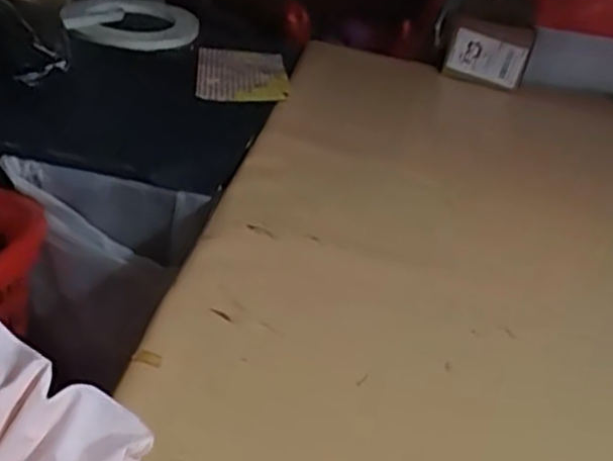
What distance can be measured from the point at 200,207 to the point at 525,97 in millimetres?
720

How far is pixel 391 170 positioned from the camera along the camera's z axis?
1077 mm

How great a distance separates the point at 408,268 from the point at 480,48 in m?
0.675

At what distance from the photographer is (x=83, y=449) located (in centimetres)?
33.7

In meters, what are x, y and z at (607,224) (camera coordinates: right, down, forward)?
(0.530, -0.010, 1.239)

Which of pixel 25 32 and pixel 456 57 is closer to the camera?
pixel 25 32

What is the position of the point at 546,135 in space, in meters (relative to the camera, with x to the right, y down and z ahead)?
(0.454, -0.178, 1.335)

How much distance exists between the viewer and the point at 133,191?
3.075 feet

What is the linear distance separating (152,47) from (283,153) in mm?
473

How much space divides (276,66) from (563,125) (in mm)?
551

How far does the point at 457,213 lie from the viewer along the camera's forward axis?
1106 millimetres

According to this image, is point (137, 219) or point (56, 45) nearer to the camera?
point (137, 219)

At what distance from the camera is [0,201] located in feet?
3.156

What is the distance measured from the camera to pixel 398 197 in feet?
3.543

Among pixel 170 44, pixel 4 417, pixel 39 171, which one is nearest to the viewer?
pixel 4 417

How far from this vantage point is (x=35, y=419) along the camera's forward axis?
336 mm

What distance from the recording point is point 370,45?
4.719 ft

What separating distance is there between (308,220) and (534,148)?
66.2 centimetres

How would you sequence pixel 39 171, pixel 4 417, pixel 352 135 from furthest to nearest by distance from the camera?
pixel 352 135 > pixel 39 171 > pixel 4 417

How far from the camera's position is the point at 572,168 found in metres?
1.335

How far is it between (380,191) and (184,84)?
41.2cm

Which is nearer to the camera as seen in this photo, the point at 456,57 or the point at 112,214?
the point at 112,214

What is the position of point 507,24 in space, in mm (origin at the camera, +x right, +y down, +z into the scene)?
(361, -369, 1275)
